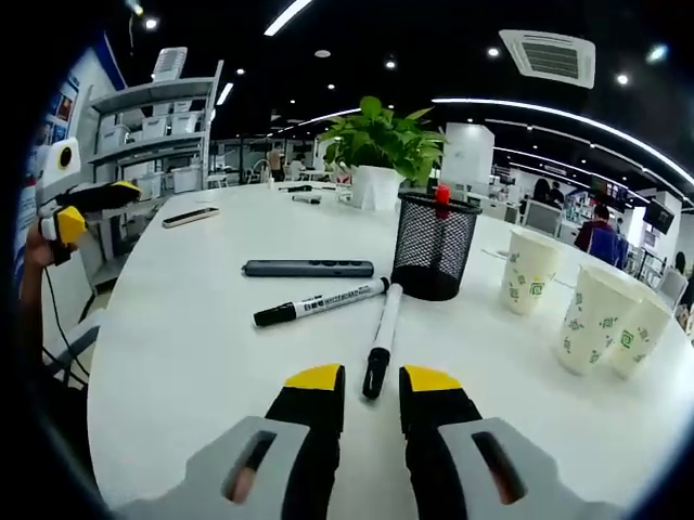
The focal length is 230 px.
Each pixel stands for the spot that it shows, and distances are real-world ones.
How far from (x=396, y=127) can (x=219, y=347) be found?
0.647 meters

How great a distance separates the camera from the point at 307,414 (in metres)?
0.062

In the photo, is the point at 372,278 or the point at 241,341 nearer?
the point at 241,341

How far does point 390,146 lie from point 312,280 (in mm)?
452

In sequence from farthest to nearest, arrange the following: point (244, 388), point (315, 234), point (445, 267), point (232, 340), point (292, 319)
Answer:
point (315, 234), point (445, 267), point (292, 319), point (232, 340), point (244, 388)

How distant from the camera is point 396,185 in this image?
64.6 cm

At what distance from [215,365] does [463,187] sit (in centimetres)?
355.6

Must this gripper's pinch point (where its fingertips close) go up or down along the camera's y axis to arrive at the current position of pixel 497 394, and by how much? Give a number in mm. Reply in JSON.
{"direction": "down", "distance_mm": 31}

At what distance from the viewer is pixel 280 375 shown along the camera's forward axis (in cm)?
12.3

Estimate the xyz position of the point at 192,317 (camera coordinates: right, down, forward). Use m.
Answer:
(-0.149, 0.046, 0.153)

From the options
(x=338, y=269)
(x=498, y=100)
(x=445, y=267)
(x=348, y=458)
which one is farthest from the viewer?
(x=498, y=100)

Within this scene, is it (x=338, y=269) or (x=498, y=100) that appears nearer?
(x=338, y=269)

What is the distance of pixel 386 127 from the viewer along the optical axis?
0.543 metres

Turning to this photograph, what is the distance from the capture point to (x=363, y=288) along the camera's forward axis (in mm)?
214

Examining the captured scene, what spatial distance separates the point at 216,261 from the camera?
257 millimetres

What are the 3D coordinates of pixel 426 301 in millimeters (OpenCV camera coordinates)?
(63, 37, 221)

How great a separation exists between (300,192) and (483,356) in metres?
0.988

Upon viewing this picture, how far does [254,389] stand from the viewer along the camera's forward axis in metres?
0.109

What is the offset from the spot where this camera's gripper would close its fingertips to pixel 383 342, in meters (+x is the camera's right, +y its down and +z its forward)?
(0.002, -0.003, 0.019)

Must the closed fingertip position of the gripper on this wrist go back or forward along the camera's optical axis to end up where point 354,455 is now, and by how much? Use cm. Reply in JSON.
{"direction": "back", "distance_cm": 4.6}

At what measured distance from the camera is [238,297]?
0.638 ft

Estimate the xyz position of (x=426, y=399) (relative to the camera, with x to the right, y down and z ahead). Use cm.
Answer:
(2.4, 5.1, 7.3)

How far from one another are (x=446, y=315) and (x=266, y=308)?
0.538 ft

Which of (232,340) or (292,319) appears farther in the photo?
(292,319)

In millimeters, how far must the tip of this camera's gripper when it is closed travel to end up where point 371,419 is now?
39

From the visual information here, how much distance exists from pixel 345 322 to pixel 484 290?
0.584ft

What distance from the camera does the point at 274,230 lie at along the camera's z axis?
39.9 cm
